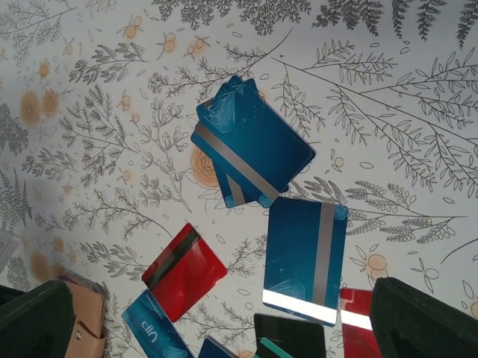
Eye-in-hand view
1. Say the depth of the blue card @ <306, 223>.
Seen from the camera, the blue card @ <306, 223> lies at a depth of 221 mm.
2. Give me a length estimate for the blue card @ <306, 223>.
The object referred to as the blue card @ <306, 223> is roughly 84 mm long.
3. Tell me if the red card @ <185, 271> is wider than 40 mm. Yes or no?
yes
4. I'm wondering how far the blue card @ <306, 223> is from the red card @ <185, 271>.
The straight-line distance between the red card @ <185, 271> and the blue card @ <306, 223> is 118 mm.
5. At what distance from the camera does the red card @ <185, 271> appear?
The depth of the red card @ <185, 271> is 280 mm.
